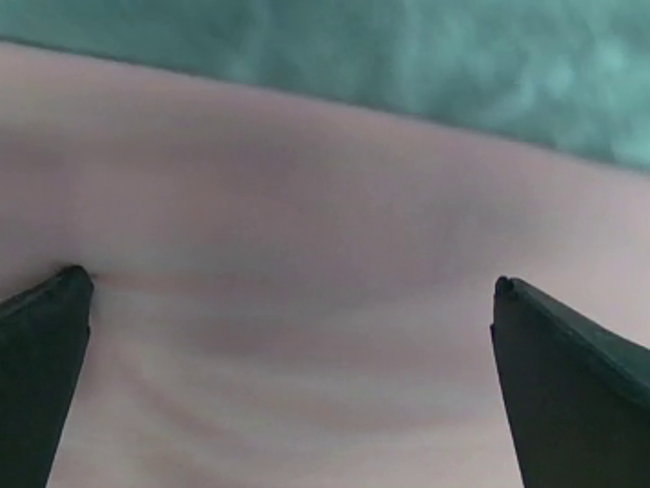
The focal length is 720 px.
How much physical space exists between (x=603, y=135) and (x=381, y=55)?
0.219 ft

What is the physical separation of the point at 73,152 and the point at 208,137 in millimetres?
27

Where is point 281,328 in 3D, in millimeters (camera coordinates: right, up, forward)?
(-11, -20, 173)

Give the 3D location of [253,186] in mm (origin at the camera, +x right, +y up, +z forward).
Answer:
(-16, 13, 156)

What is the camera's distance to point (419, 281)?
18.2 centimetres

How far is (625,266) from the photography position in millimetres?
202

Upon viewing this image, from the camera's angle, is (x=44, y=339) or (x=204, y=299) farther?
(x=204, y=299)

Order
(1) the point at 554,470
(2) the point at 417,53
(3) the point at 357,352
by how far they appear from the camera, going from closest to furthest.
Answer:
(1) the point at 554,470 < (2) the point at 417,53 < (3) the point at 357,352

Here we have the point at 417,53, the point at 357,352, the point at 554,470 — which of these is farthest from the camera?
the point at 357,352

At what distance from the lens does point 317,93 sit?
153mm

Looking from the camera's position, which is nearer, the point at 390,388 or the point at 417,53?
the point at 417,53

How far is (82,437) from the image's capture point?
166 mm

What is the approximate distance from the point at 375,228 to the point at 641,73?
0.078 meters

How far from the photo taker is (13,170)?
138mm

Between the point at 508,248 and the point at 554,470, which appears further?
the point at 508,248

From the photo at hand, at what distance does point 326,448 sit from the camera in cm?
19.4

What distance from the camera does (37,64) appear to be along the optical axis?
133 mm

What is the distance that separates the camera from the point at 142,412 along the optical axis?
0.553 ft

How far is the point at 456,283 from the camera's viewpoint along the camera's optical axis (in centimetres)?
18.5

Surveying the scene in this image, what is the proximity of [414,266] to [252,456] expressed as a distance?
0.064 meters

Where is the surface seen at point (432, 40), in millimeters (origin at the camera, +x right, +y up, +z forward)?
(24, 45, 156)

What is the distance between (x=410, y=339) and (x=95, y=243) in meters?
0.084

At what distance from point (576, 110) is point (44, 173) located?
0.125 meters
